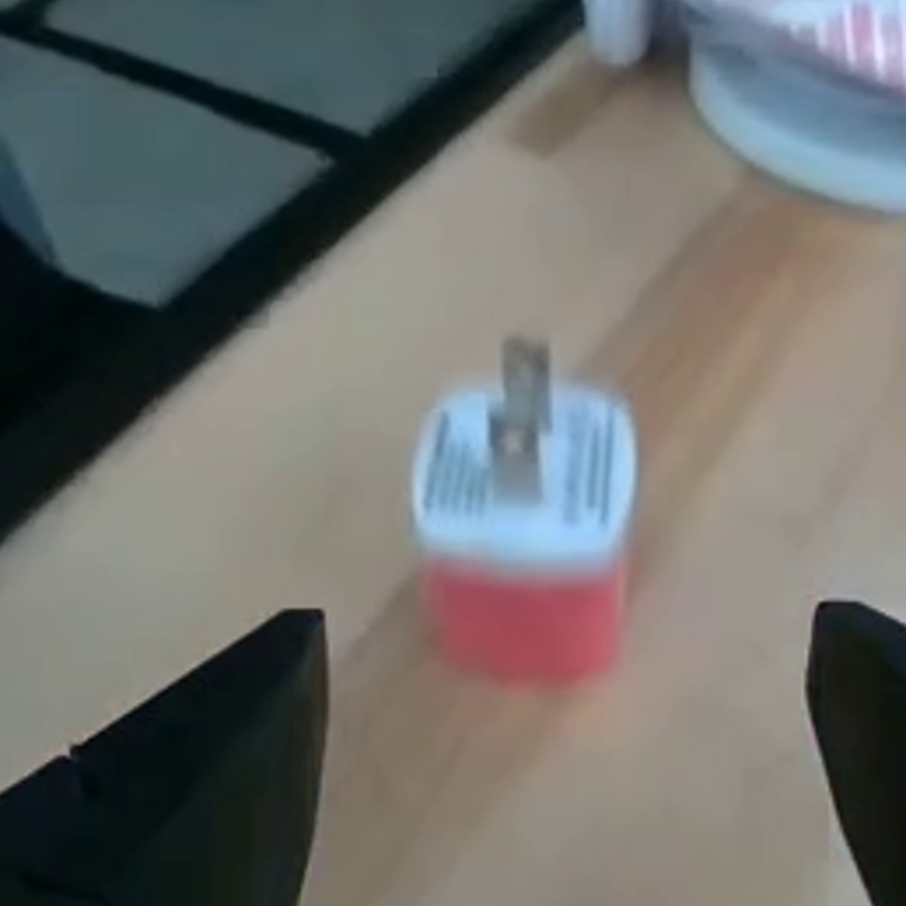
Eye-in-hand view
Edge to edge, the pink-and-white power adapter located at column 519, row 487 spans 2.9 centimetres.
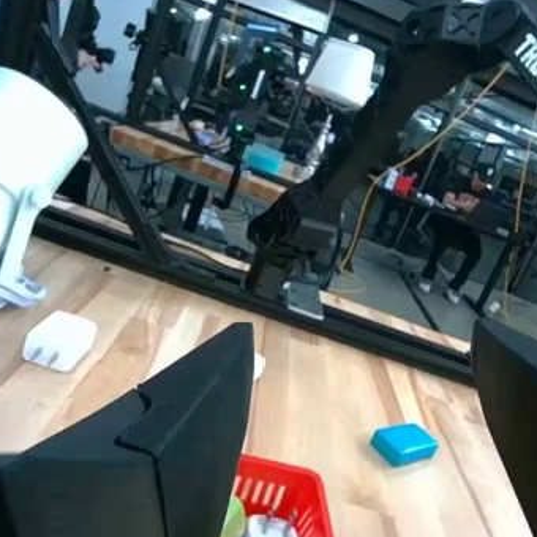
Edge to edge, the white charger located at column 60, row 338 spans 4.5 centimetres.
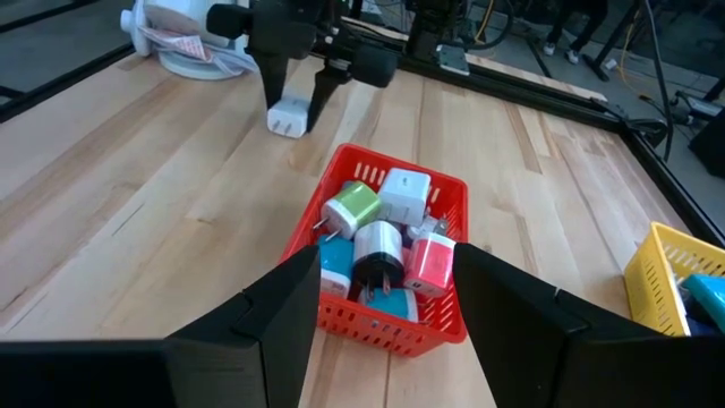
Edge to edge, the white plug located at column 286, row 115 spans 4.1 centimetres.
